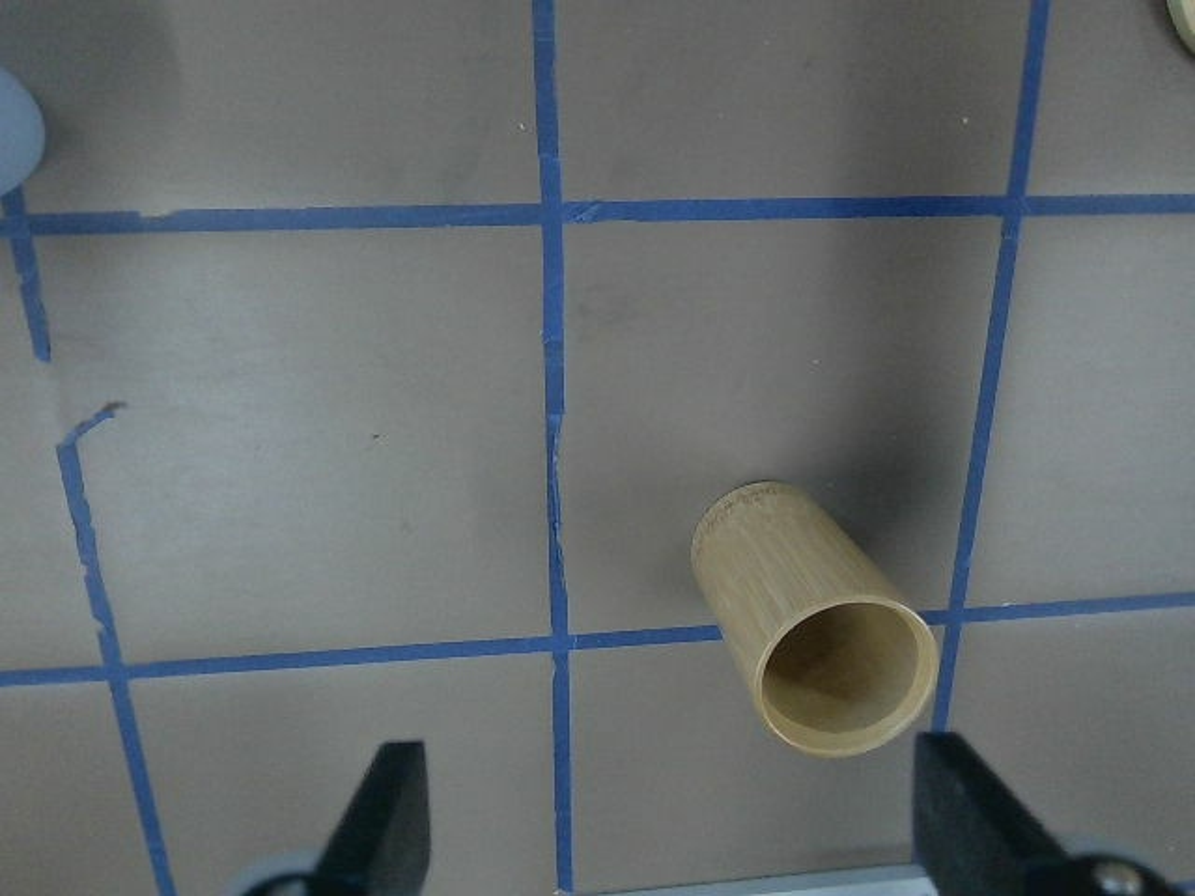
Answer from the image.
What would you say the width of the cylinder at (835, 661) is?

7.8 cm.

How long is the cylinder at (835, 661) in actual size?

14.6 cm.

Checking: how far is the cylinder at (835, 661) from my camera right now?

43.9 cm.

